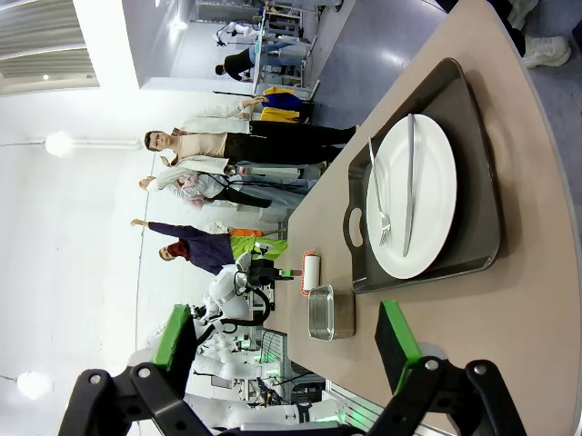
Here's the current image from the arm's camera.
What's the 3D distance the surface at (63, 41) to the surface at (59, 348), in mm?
4874 mm

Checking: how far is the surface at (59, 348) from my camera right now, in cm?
434.9 cm

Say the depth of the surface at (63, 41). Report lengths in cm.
331.9 cm

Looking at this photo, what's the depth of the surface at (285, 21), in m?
4.124 m

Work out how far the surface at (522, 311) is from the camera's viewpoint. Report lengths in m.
0.278 m

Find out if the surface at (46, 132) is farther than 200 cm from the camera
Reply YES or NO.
YES

